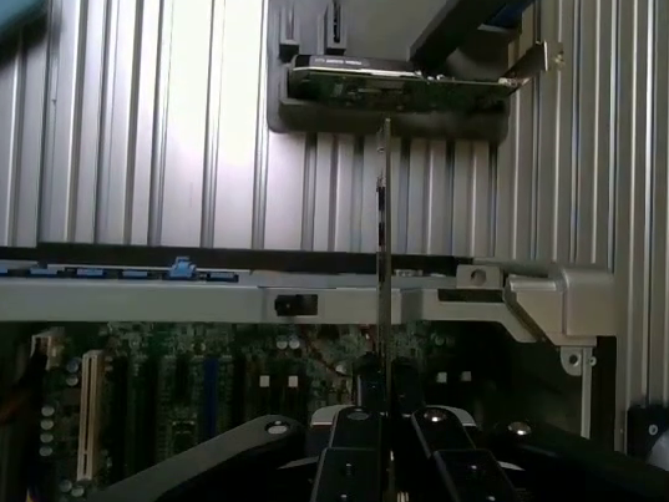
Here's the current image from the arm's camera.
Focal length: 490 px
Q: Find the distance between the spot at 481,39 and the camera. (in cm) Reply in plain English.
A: The estimated depth of the spot at 481,39 from the camera is 37.9 cm.
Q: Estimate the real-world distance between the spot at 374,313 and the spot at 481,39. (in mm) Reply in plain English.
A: The Euclidean distance from the spot at 374,313 to the spot at 481,39 measures 263 mm.
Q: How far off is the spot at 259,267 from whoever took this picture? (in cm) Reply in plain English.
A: The z-distance from the camera to the spot at 259,267 is 37.0 cm.
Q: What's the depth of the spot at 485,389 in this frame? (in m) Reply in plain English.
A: From the lens, the spot at 485,389 is about 0.386 m away.
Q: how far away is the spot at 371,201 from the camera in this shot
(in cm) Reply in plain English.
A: The camera sees the spot at 371,201 at a depth of 40.1 cm.
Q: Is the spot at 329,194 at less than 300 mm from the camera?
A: no
